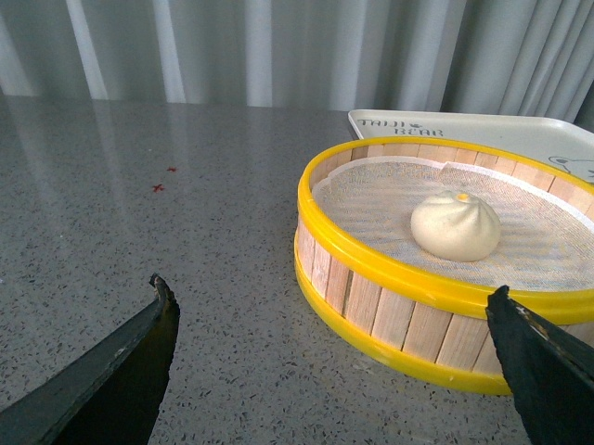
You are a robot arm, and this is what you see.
Quick check: fingertips to the basket located at (408, 315), along the approach axis, how far?
[A] 62 mm
[B] 91 mm
[C] 42 mm
[D] 29 mm
A
left or right of the gripper, the basket located at (408, 315)?
[A] left
[B] right
B
Compute the up-down displacement of the basket located at (408, 315) from the gripper's pointing axis in the gripper's own frame.
[A] down by 66 mm
[B] up by 66 mm
A
